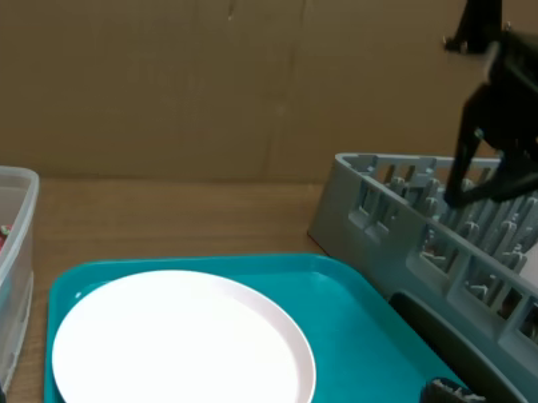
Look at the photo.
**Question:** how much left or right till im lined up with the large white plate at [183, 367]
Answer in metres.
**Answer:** My estimate is 0.021m left.

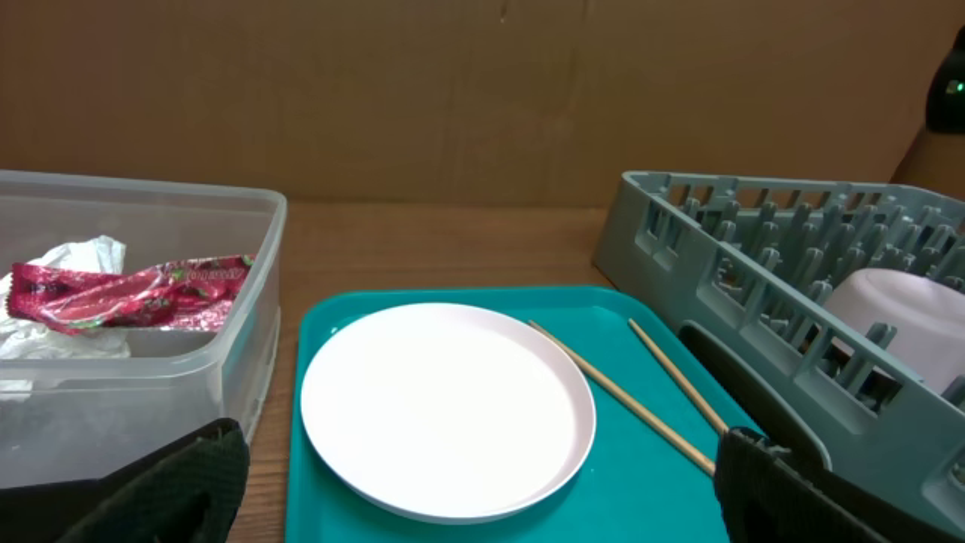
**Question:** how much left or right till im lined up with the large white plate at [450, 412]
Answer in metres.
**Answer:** My estimate is 0.022m left.

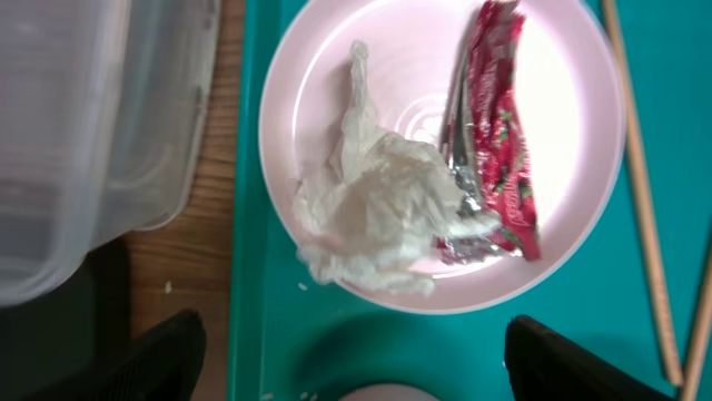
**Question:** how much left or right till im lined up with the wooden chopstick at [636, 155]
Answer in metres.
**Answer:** My estimate is 0.161m right.

